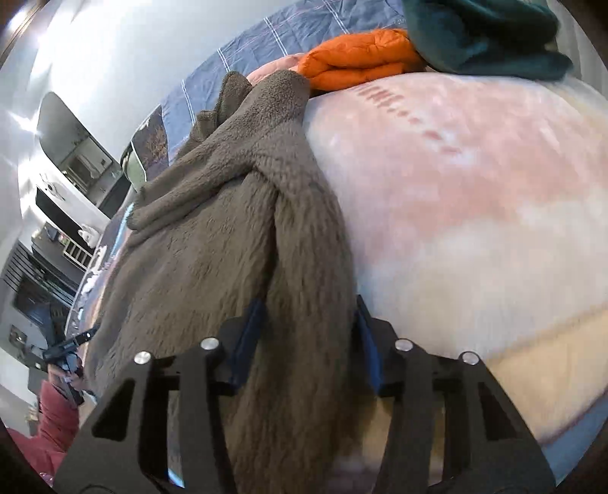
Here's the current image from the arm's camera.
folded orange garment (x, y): (360, 57)
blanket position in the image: (474, 190)
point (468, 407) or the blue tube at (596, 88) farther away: Can't see any blue tube.
